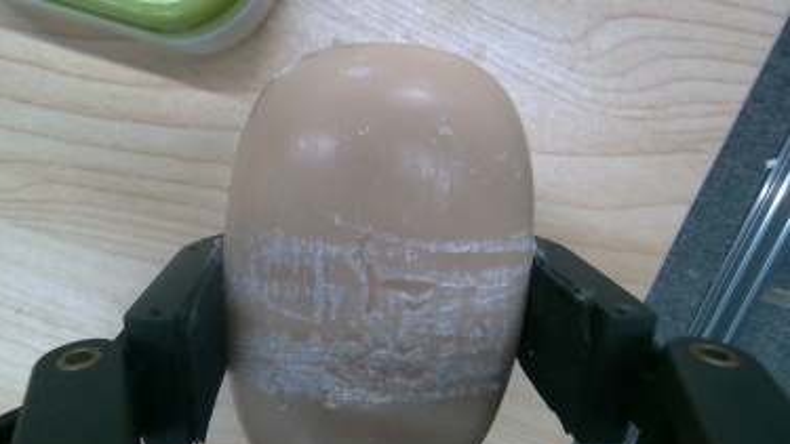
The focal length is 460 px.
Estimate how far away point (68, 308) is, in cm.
15.2
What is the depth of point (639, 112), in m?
0.136
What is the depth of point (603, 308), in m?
0.070
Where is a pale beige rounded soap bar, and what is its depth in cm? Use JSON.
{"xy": [378, 247], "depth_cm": 7.3}
